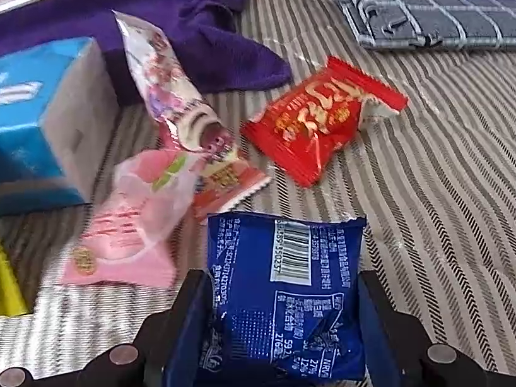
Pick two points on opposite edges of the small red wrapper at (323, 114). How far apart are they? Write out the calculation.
True span ≈ 3.9 cm
Opposite edges: (298, 84), (347, 143)
Span in the image = √((347 - 298)² + (143 - 84)²) = 77 px
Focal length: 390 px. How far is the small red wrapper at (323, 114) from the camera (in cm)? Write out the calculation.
Depth = focal length × true span / span in the image = 390 × 3.9 / 77 = 19.8 cm
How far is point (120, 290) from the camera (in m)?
0.141
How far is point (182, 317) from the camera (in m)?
0.087
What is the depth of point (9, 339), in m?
0.122
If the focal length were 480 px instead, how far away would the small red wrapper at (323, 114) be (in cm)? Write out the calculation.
Depth = focal length × true span / span in the image = 480 × 3.9 / 77 = 24.3 cm
